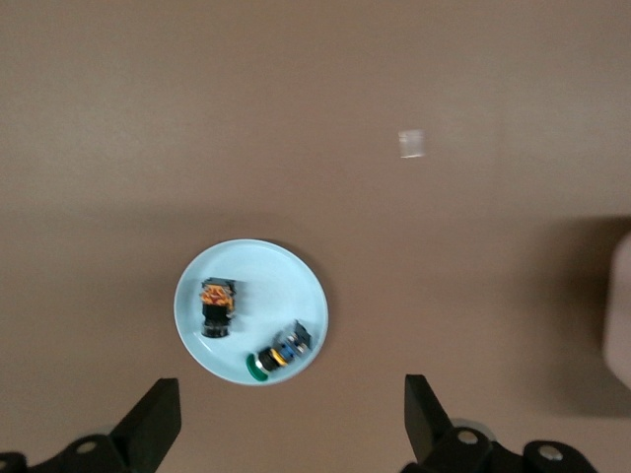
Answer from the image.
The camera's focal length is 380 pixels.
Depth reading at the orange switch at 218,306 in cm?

44.6 cm

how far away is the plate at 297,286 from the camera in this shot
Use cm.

46.6 cm

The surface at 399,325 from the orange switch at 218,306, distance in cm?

22.0 cm

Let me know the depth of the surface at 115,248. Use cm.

47.2 cm

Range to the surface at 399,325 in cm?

47.0 cm

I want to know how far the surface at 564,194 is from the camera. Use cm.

42.9 cm

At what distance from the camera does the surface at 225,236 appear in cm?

46.1 cm

